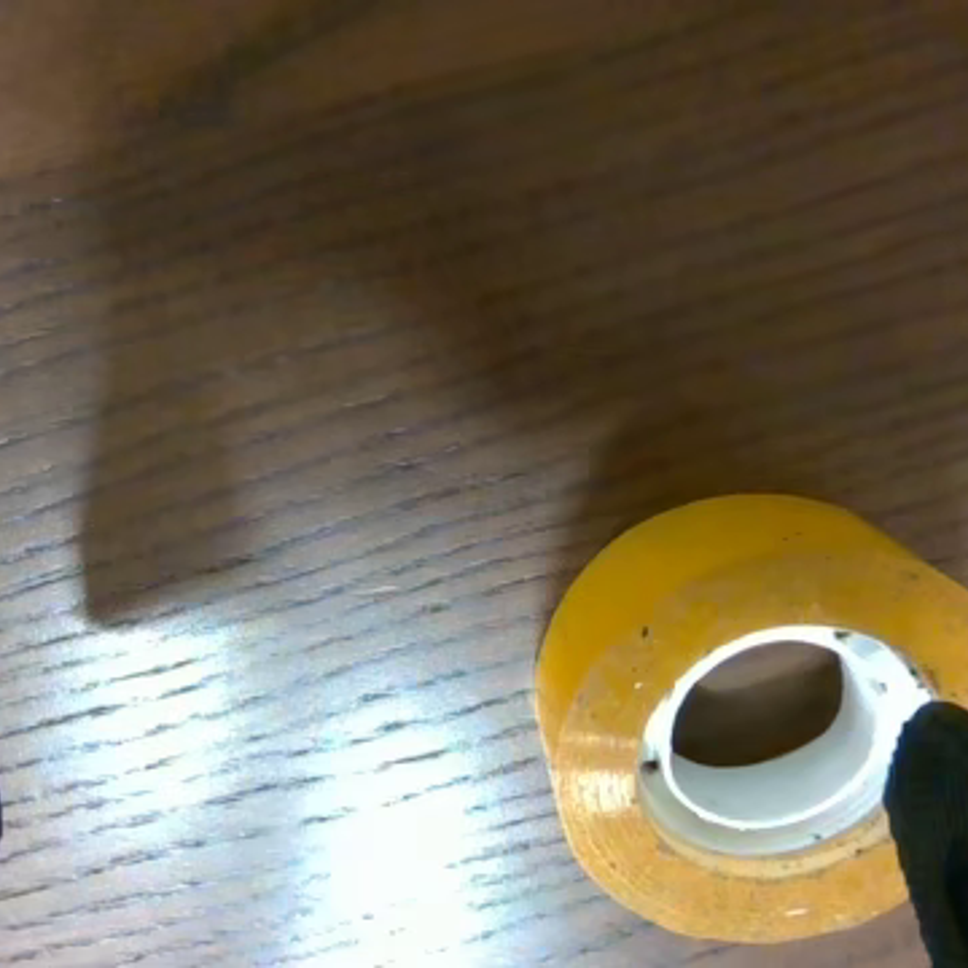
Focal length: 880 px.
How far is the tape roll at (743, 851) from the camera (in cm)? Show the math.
Real size ≈ 5.5 cm
Edge pixels: (618, 901), (890, 540)
Size in pixels = √((890 − 618)² + (901 − 540)²) = 452 px
Distance = focal length × real size ÷ size in pixels = 880 × 5.5 ÷ 452 = 10.7 cm
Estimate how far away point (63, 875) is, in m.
0.130
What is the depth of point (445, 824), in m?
0.127
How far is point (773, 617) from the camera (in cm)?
9.7
